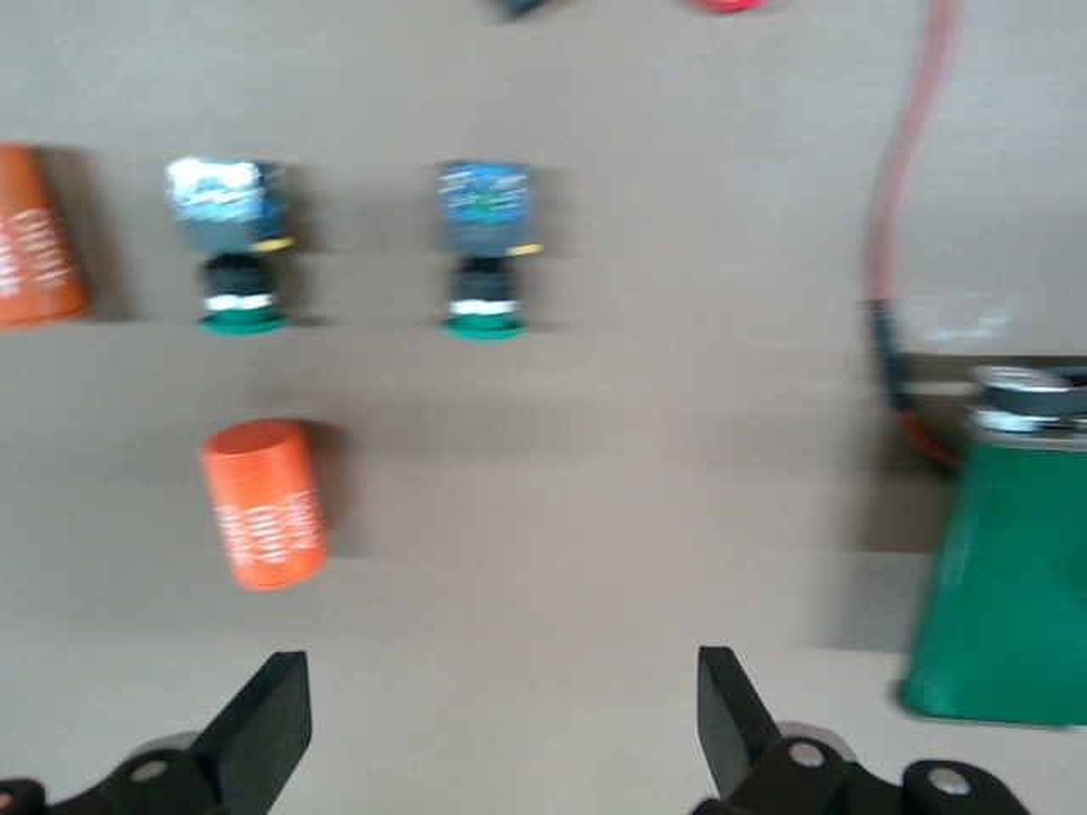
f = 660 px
Lengthwise, the orange cylinder near (x=259, y=471) comes in at around 8.8 cm.
The distance from the camera to the orange cylinder near (x=259, y=471) is 32.7 cm.
